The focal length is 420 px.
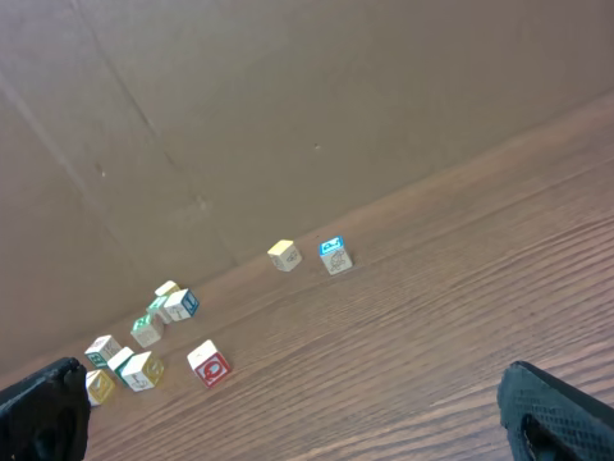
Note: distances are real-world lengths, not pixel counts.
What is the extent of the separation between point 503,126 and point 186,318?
0.529 meters

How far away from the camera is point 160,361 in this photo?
1.697 feet

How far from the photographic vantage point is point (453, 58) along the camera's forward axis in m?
0.555

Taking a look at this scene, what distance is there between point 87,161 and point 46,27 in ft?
0.576

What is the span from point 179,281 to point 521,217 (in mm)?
507

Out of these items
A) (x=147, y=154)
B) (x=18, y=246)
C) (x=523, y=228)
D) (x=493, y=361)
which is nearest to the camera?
(x=493, y=361)

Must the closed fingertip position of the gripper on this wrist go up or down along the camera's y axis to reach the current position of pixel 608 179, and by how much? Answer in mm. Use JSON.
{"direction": "up", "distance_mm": 85}

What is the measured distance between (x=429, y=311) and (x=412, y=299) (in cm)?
2.8

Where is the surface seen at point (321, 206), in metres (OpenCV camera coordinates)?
(0.022, -0.036, 0.634)

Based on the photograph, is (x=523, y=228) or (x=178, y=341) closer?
(x=523, y=228)

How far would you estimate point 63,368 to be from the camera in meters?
0.084

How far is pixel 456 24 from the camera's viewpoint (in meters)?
0.538

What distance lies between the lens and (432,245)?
458 millimetres

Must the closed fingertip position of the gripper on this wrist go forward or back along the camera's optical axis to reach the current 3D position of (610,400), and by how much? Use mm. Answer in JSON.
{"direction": "forward", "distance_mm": 146}

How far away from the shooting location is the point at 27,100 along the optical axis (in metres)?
0.551

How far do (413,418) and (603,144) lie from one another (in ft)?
1.295

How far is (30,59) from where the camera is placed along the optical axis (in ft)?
1.743

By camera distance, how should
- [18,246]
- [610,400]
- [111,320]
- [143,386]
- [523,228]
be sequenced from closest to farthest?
1. [610,400]
2. [523,228]
3. [143,386]
4. [18,246]
5. [111,320]

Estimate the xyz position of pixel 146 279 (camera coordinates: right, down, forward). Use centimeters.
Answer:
(-26.3, 8.1, 67.6)

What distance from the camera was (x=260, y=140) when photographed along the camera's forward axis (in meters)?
0.589

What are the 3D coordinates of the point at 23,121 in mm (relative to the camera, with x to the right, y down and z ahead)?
(-390, -151, 562)

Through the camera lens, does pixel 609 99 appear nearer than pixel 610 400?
No

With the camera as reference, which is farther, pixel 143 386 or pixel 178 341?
pixel 178 341

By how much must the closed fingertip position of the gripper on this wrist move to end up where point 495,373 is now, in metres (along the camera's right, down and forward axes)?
(0.133, 0.065, 0.195)

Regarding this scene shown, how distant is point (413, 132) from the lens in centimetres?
59.4

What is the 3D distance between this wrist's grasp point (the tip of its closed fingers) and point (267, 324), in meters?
0.391

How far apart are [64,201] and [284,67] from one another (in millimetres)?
381
